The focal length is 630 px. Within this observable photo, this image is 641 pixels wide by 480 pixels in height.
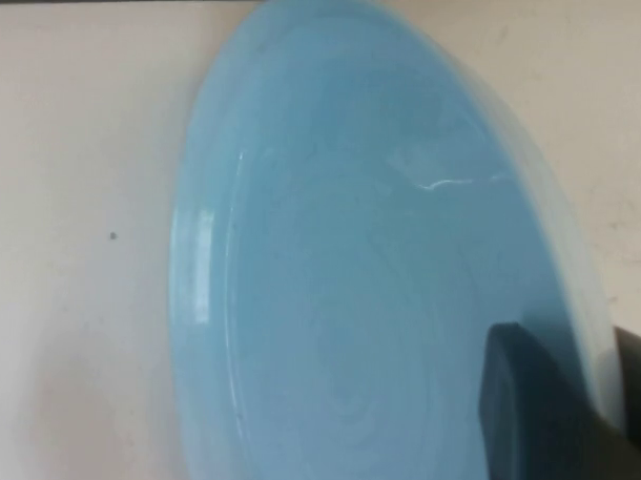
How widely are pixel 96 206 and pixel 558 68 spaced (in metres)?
0.22

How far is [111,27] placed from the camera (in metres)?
0.32

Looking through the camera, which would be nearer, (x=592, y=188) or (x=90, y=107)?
(x=592, y=188)

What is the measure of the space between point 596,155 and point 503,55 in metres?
0.05

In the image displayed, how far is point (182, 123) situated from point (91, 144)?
59 millimetres

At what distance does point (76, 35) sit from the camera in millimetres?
333

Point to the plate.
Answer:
(353,265)

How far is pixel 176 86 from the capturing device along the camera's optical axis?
30.2cm

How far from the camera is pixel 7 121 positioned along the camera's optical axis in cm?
35.7

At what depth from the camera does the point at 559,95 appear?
0.22m

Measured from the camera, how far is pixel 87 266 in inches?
12.78

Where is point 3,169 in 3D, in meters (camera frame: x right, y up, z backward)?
(-0.177, 0.039, -0.357)

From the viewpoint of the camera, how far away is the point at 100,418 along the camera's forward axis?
318 millimetres

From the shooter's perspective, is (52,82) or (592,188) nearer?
(592,188)

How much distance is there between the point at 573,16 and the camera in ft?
0.73

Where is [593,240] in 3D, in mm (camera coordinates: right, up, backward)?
(91, 0, -215)

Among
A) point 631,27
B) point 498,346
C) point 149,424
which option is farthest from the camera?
point 149,424

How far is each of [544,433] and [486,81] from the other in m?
0.18
